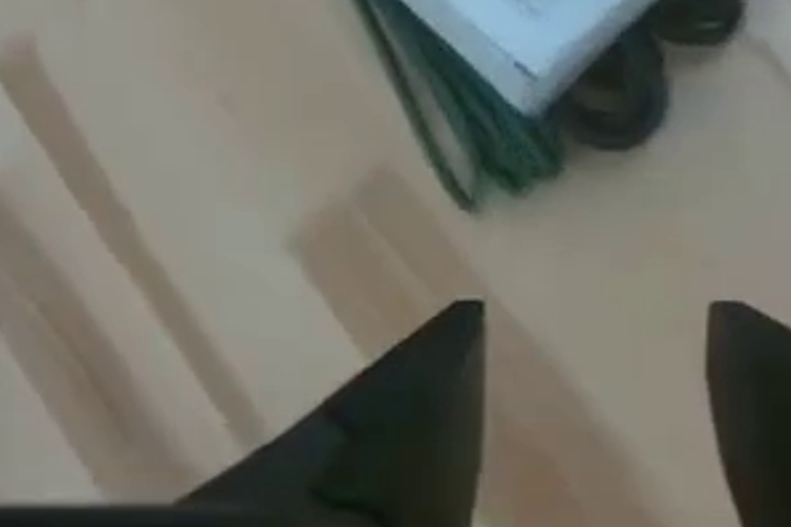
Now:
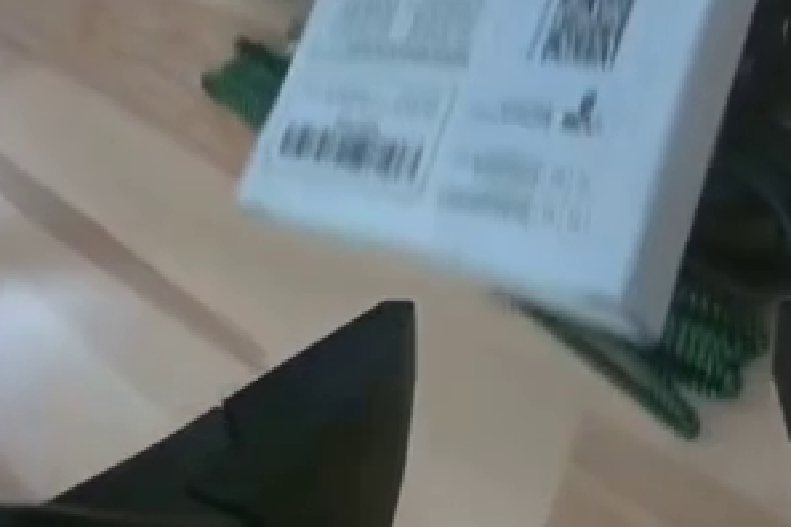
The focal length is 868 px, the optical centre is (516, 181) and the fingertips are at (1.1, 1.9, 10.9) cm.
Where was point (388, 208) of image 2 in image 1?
out of view
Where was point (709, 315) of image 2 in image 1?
[541, 135]
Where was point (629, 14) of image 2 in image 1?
out of view
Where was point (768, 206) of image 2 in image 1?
[623, 84]
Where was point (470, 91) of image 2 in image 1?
out of view
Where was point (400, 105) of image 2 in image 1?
out of view
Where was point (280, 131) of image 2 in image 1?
out of view
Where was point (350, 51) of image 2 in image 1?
out of view
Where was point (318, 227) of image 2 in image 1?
out of view
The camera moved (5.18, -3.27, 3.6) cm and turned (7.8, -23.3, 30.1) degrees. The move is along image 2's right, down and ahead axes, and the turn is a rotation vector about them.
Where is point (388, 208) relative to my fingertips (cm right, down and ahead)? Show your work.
Match in image 1: out of view, so can't triangulate
Depth ~ 14.7 cm
Right of the camera = (x - centre x) * depth / focal length = (388 - 516) * 14.7 / 868 = -2.2 cm
Down from the camera = (y - centre y) * depth / focal length = (208 - 181) * 14.7 / 868 = 0.5 cm
Offset = (right, down, depth) - fingertips = (-2.2, 0.5, 14.7) - (1.1, 1.9, 10.9) = (-3.3, -1.4, 3.8) cm
If I closed now, would that point be between the fingertips? no
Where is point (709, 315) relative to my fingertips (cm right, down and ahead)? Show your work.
Match in image 1: (541, 135)
Lens distortion: small
Without the rotation = (541, 135) rotated by (-7.8, 23.3, -30.1) degrees = (904, 146)
Parallax in x = 904 - 709 = 195 px
Pixels from centre = 904 - 516 = 388 px
Depth = (focal length * move right - pixels from centre * move ahead) / parallax = (868 * 5.18 - 388 * 3.6) / 195 = (4496.24 - 1396.8) / 195 = 3099.44 / 195 = 15.9 cm
Right of the camera = (x - centre x) * depth / focal length = (709 - 516) * 15.9 / 868 = 3.5 cm
Down from the camera = (y - centre y) * depth / focal length = (315 - 181) * 15.9 / 868 = 2.5 cm
Offset = (right, down, depth) - fingertips = (3.5, 2.5, 15.9) - (1.1, 1.9, 10.9) = (2.4, 0.6, 5.0) cm
If I closed now, would that point be between the fingertips? no
